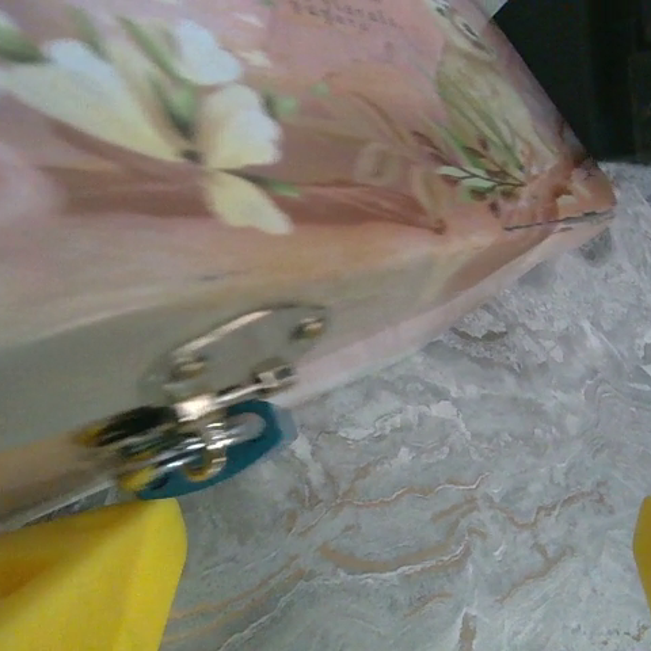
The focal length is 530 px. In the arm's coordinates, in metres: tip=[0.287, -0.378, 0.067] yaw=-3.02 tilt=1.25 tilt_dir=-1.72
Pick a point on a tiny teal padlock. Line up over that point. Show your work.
Tiny teal padlock: pixel (242, 455)
Spot straight below the gripper: (277, 585)
Gap right in the image: about -0.029 m
Gap up in the image: about 0.008 m
Image right, in the arm's axes = (cos(yaw), sin(yaw)) = (cos(-3.02), sin(-3.02)) = (-0.993, -0.121)
Image up, in the arm's axes = (-sin(yaw), cos(yaw)) = (0.121, -0.993)
Move = gap right * image right + gap up * image up = -0.029 * (-0.993, -0.121) + 0.008 * (0.121, -0.993) = (0.030, -0.004) m
Goal = tip + move = (0.287, -0.378) + (0.030, -0.004) = (0.317, -0.382) m
Length of the move = sqrt(0.030^2 + (-0.004)^2) = 0.030 m
Already lined up (within 0.02 m)? 0.030 >= 0.02, so no
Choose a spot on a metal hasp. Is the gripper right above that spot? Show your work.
Metal hasp: pixel (179, 444)
Spot straight below the gripper: (277, 585)
Gap right in the image: about -0.041 m
Gap up in the image: about 0.001 m
Image right, in the arm's axes = (cos(yaw), sin(yaw)) = (cos(-3.02), sin(-3.02)) = (-0.993, -0.121)
Image up, in the arm's axes = (-sin(yaw), cos(yaw)) = (0.121, -0.993)
Move = gap right * image right + gap up * image up = -0.041 * (-0.993, -0.121) + 0.001 * (0.121, -0.993) = (0.041, 0.004) m
Goal = tip + move = (0.287, -0.378) + (0.041, 0.004) = (0.328, -0.374) m
Length of the move = sqrt(0.041^2 + 0.004^2) = 0.041 m
Lined up (within 0.02 m)? 0.041 >= 0.02, so no
